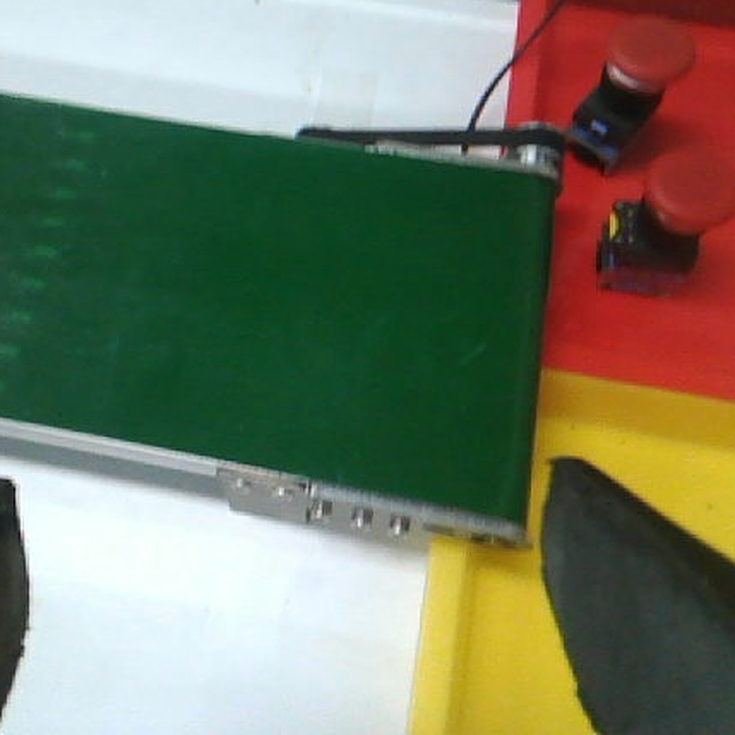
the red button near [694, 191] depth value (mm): 336
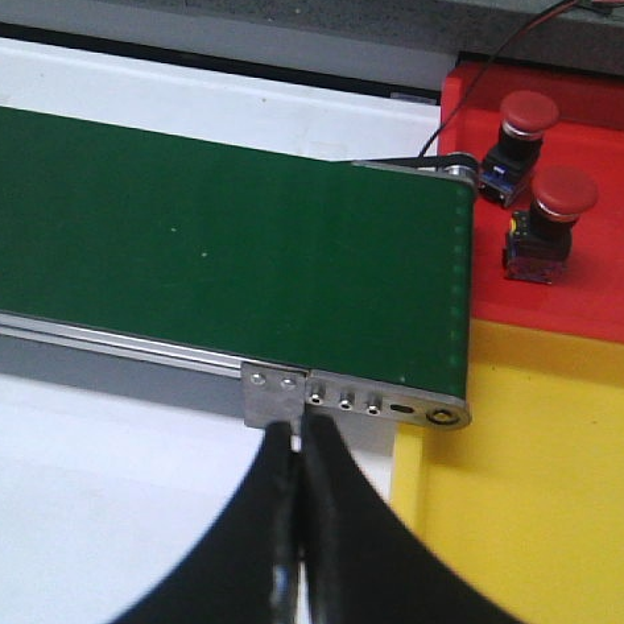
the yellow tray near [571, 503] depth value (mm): 353
